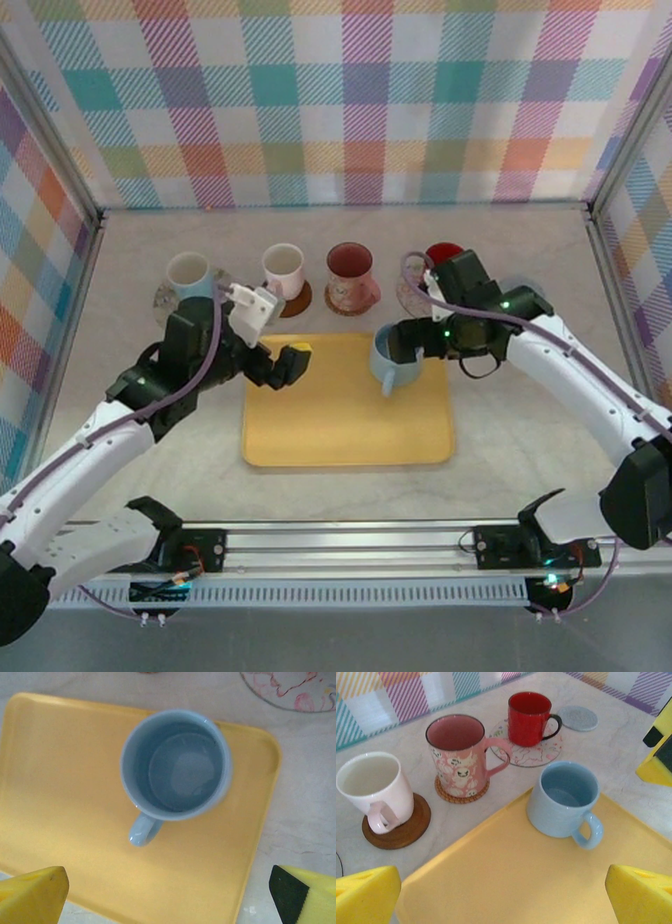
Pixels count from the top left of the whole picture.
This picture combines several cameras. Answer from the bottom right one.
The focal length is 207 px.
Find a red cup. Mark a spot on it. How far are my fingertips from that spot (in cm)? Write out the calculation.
Where the fingertips would meet: pixel (502, 876), depth ≈ 9.3 cm
Red cup: pixel (529, 718), depth ≈ 40.3 cm
Ahead = object depth - fingertip depth = 40.3 - 9.3 = 31.0 cm
Right of the fingertips ≈ 5.6 cm
Down from the fingertips ≈ -19.2 cm
Distance = √(ahead² + right² + down²) = √(31.0² + 5.6² + (-19.2)²) = 36.9 cm
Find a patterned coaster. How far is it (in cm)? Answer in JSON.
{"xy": [535, 753], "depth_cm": 46.0}
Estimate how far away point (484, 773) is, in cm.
35.6
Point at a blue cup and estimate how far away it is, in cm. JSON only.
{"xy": [565, 799], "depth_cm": 38.1}
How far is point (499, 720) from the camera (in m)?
0.529
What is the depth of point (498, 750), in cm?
46.0
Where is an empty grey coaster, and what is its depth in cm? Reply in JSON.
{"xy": [577, 718], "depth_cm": 53.8}
